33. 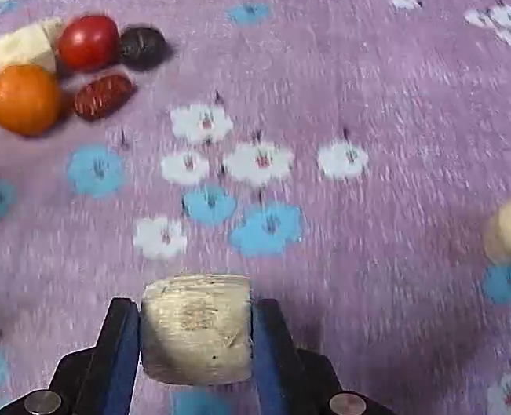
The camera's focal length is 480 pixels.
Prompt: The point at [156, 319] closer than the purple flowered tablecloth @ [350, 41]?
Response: Yes.

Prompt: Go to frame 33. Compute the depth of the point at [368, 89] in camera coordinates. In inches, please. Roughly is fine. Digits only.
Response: 8

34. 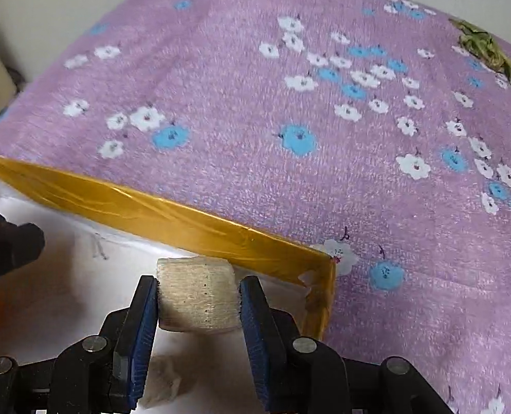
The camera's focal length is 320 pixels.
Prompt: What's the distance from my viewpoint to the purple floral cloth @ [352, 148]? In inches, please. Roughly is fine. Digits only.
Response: 8

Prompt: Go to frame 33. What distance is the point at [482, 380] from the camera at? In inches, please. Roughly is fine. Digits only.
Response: 5

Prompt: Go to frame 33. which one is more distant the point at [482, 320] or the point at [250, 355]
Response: point at [482, 320]

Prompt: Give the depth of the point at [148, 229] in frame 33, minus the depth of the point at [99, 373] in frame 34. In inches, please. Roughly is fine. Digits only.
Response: 4

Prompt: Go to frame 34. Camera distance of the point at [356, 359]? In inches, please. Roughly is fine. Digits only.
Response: 5

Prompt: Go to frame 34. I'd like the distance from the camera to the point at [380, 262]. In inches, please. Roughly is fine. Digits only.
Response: 6

